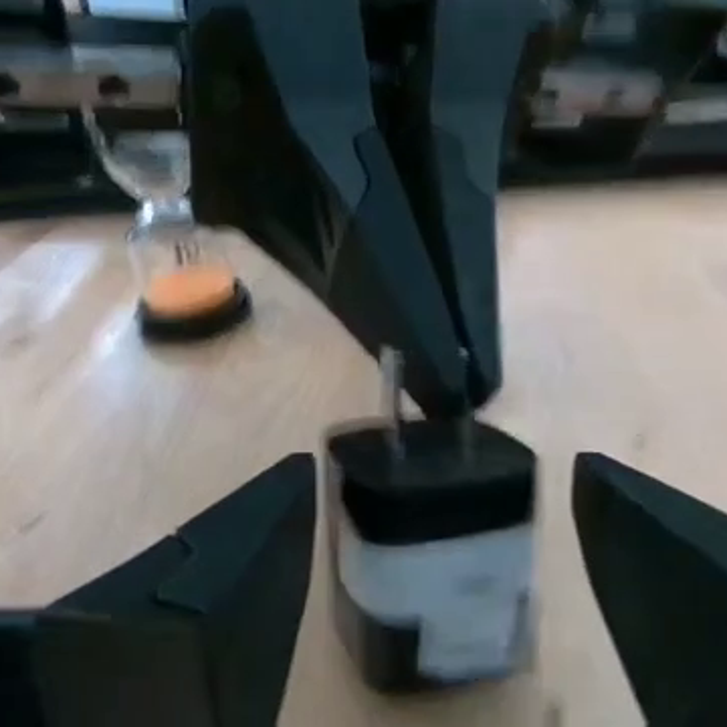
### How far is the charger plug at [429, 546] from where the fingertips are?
I'd put it at 15mm.

